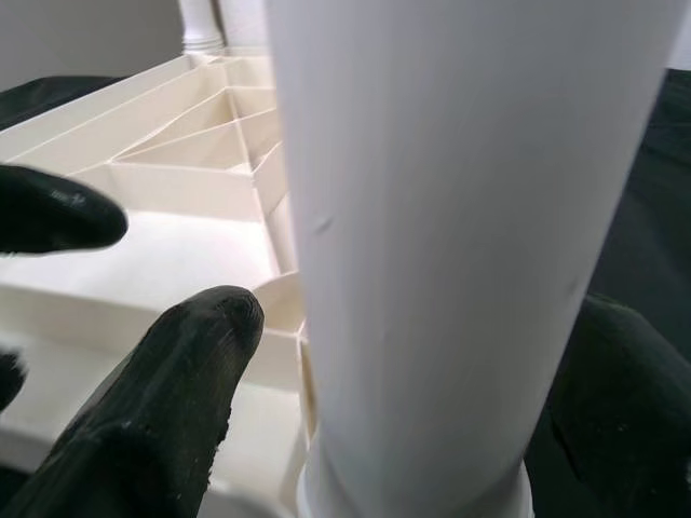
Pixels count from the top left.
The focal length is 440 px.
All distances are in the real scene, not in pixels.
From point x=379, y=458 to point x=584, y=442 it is 33 mm.
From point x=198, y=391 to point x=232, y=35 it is 541 mm.
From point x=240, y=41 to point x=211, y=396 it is 533 mm.
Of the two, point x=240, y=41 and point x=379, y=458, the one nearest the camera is point x=379, y=458.
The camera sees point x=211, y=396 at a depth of 69 mm.
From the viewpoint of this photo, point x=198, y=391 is 66 mm away.
